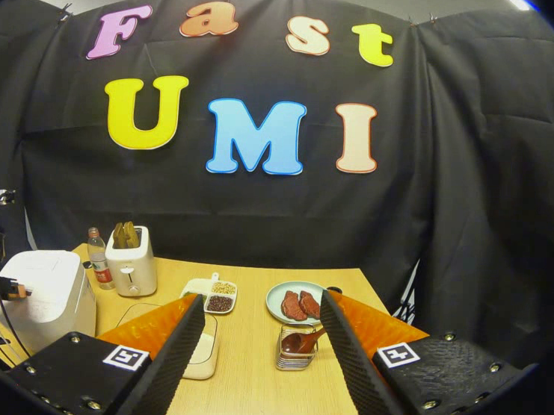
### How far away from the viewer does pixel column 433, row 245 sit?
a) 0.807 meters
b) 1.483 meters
a

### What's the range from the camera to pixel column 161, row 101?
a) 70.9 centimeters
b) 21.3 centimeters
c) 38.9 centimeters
a

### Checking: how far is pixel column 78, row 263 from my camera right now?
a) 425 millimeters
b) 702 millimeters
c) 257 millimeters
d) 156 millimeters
a

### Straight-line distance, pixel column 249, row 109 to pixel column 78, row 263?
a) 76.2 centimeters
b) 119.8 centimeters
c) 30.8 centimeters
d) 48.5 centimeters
a

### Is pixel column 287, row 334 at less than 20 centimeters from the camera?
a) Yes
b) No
b

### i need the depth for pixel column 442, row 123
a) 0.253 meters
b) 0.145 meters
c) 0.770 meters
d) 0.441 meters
c

